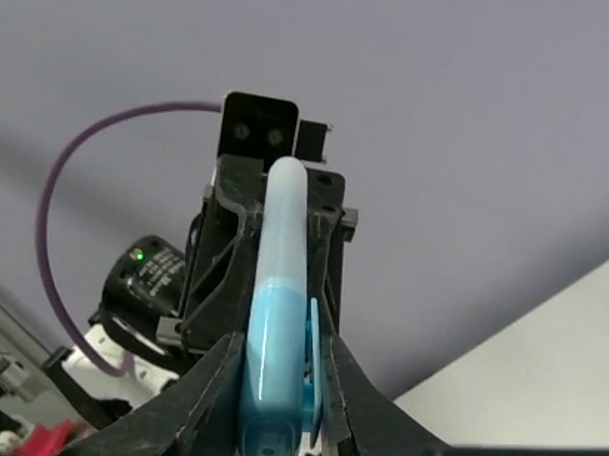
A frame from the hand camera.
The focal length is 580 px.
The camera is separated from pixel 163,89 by 0.66 meters.
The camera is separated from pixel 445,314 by 0.77 meters.
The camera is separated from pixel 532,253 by 0.76 meters.
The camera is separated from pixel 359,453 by 0.07 meters.
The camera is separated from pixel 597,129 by 0.72 meters.
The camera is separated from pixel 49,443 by 1.28 meters.
